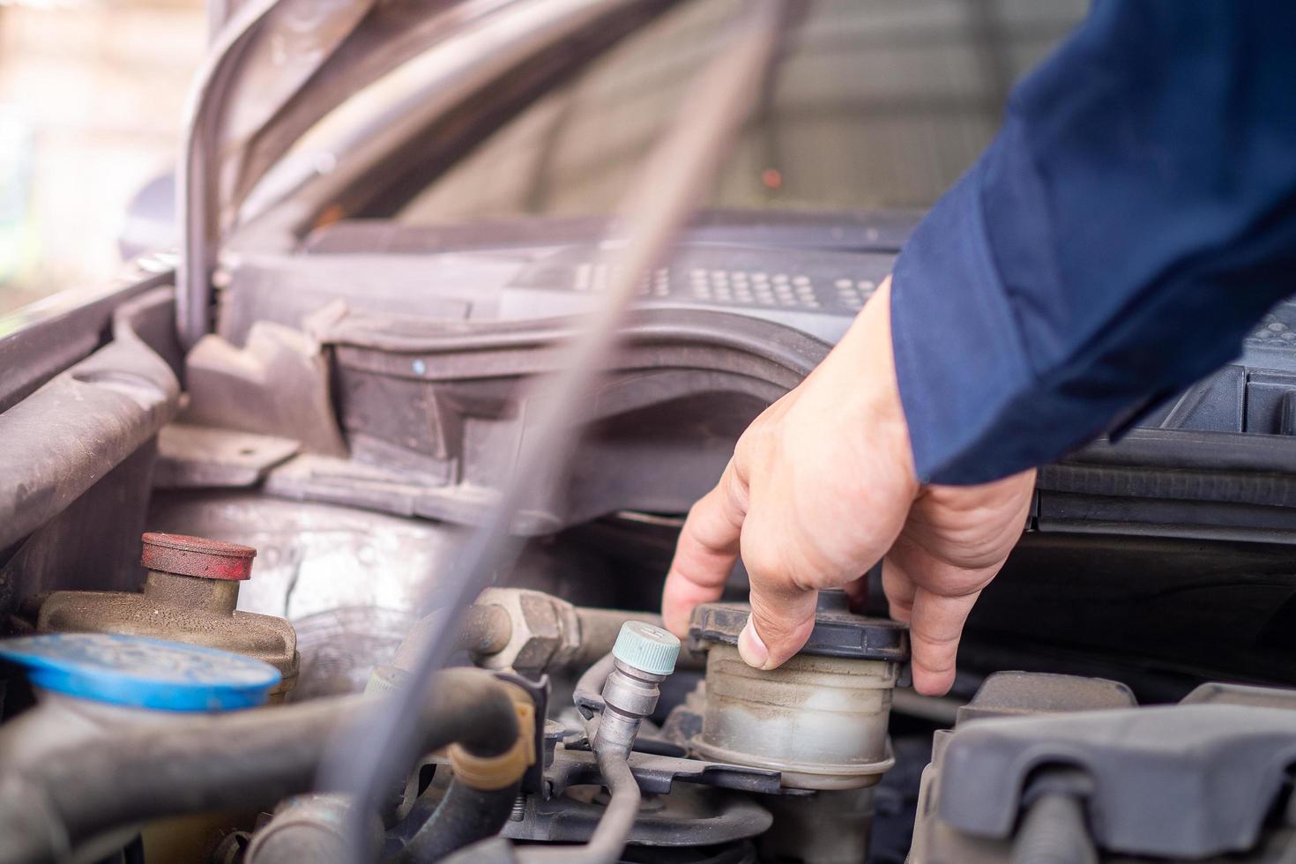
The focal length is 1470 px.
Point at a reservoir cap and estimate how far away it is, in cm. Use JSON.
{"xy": [821, 639], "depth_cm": 48.2}
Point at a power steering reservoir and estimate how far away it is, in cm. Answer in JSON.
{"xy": [801, 697], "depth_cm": 48.8}
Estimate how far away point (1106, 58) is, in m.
0.34
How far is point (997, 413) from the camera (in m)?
0.37
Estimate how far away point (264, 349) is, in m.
0.64
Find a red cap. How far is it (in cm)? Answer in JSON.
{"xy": [196, 556], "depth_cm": 46.8}
